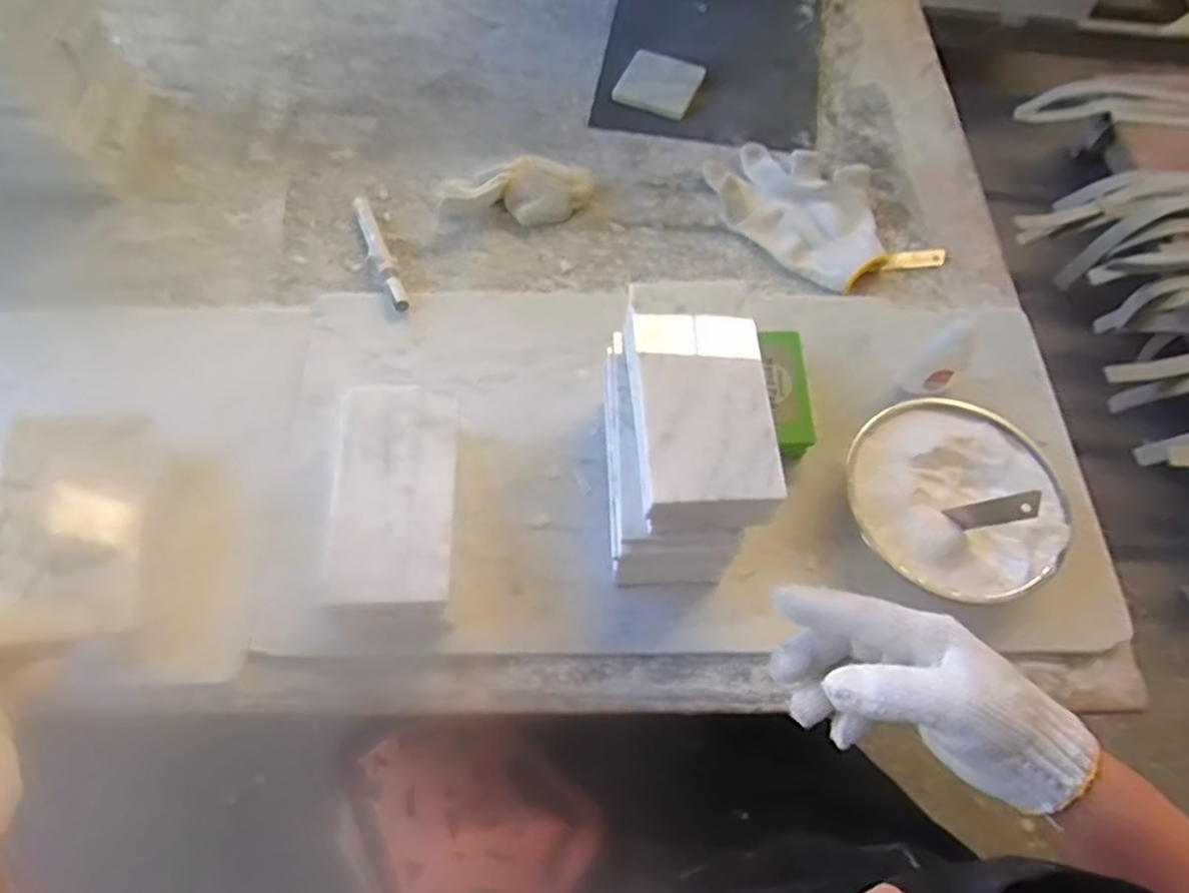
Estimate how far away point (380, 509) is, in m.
0.463
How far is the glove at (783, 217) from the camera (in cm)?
67.9
